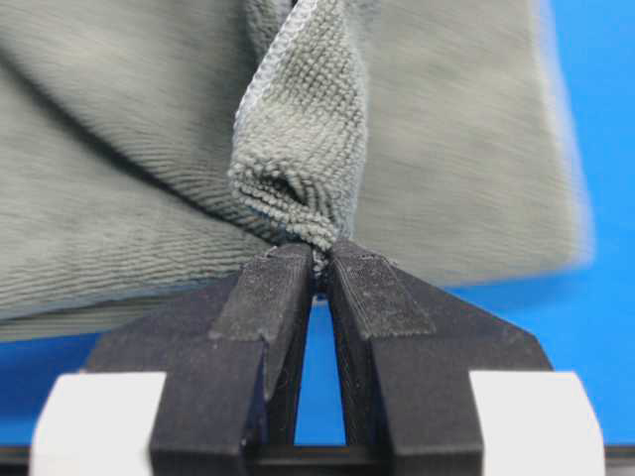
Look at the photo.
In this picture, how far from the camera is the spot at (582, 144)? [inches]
The spot at (582, 144) has a depth from the camera of 8 inches.

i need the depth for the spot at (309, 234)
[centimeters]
Measured from the camera, the spot at (309, 234) is 15 centimeters away.

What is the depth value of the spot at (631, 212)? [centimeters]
The spot at (631, 212) is at a depth of 19 centimeters.

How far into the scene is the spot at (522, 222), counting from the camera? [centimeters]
From where the picture was taken, the spot at (522, 222) is about 18 centimeters away.

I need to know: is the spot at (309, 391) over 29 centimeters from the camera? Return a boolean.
false

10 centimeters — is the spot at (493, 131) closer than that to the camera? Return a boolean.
false

